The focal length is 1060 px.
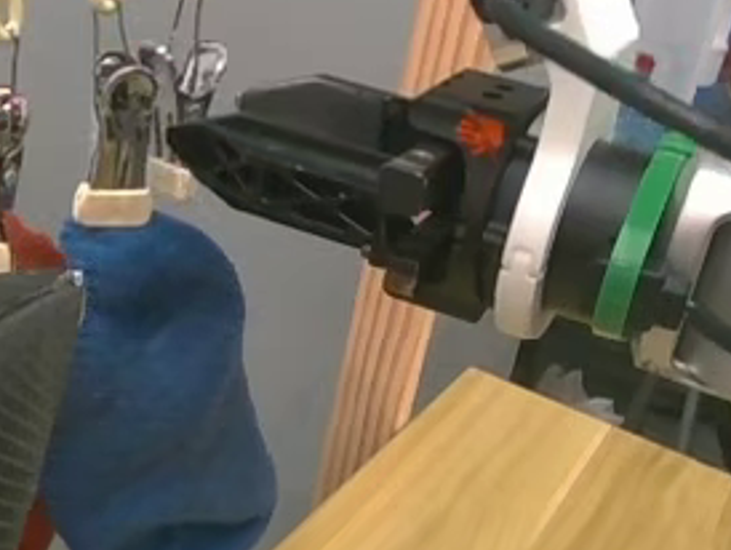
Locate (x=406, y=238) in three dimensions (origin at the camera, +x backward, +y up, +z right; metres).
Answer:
(-0.278, 0.009, 0.011)

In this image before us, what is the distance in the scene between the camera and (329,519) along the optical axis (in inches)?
21.87

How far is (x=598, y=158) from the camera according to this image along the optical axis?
26.8 centimetres

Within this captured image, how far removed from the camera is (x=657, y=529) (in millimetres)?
581

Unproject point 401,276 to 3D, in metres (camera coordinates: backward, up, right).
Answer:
(-0.288, -0.001, 0.009)

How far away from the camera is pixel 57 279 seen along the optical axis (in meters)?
0.097

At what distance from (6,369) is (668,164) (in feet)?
0.700

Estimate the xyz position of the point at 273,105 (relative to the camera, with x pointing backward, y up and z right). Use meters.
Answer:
(-0.297, 0.047, -0.026)

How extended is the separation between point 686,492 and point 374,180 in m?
0.415

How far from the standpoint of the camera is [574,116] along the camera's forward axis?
25.8cm

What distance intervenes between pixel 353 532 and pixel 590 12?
1.189ft

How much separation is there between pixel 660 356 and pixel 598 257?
0.111 ft

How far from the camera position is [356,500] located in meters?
0.577

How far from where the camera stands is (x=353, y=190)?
28.2cm

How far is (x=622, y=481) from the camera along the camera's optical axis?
0.618 metres

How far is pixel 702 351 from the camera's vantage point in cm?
27.0
